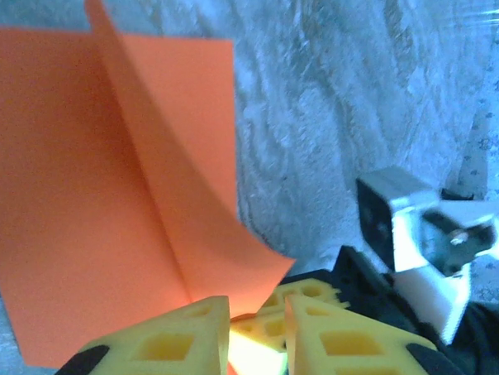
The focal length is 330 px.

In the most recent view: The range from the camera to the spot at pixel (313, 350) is 6.1 cm.
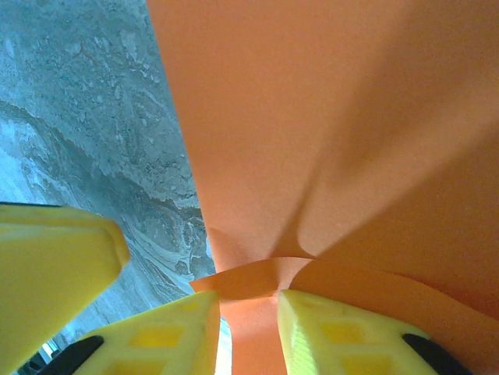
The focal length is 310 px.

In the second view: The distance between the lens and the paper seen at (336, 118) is 6.4 cm.
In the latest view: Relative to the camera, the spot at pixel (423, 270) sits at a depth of 6.2 cm.
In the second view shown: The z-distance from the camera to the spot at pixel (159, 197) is 12.0 cm.
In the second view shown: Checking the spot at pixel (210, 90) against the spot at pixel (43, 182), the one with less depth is the spot at pixel (210, 90).
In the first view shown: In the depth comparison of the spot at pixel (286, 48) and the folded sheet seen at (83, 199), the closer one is the folded sheet seen at (83, 199).
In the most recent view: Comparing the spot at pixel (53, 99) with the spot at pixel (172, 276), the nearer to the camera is the spot at pixel (172, 276).
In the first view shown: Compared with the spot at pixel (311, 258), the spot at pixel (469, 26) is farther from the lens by 19.2 cm.
